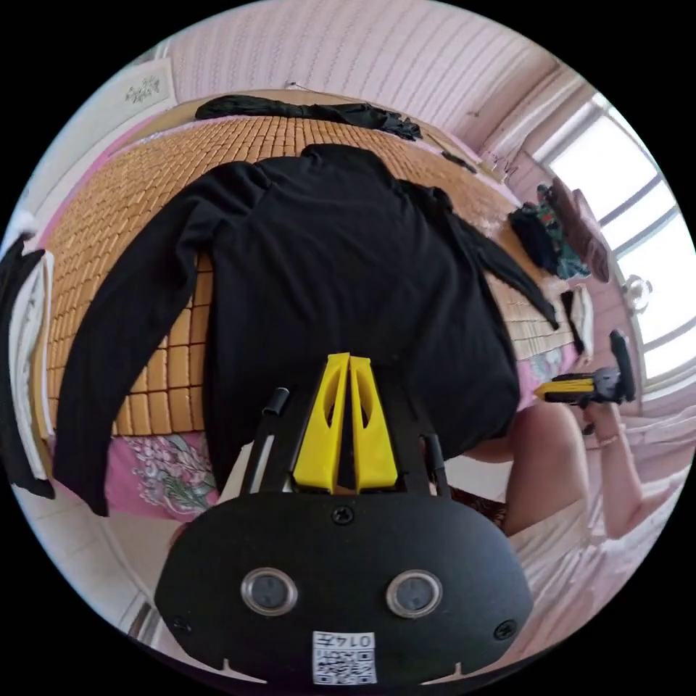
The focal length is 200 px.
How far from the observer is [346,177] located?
1.115ft

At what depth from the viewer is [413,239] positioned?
13.24 inches

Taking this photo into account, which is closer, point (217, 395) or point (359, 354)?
point (217, 395)

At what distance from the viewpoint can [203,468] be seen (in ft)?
0.544

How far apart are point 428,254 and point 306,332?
277 millimetres

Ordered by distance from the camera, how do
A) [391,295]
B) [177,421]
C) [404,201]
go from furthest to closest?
[404,201], [391,295], [177,421]

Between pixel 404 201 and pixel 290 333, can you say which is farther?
pixel 404 201

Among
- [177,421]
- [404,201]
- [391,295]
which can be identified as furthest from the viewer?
[404,201]

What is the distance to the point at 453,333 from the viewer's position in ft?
0.996

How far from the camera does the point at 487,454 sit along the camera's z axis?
0.367 m

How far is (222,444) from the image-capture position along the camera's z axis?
6.94 inches

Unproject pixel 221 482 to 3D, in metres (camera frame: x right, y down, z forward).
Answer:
(-0.137, 0.136, 0.167)

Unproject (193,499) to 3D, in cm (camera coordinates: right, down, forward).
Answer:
(-17.6, 16.3, 15.2)

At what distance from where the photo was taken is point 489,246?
446 mm

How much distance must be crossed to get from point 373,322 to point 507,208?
1207 mm

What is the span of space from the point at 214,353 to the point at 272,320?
0.075m

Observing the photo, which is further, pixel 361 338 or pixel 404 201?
pixel 404 201

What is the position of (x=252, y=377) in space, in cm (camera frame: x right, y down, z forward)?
(-10.2, 2.4, 20.0)

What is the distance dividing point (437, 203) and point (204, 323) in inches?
21.37

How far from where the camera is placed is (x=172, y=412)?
16.6 cm

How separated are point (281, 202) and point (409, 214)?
26.2 centimetres

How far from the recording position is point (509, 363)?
0.341 m

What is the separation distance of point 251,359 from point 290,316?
0.066 metres
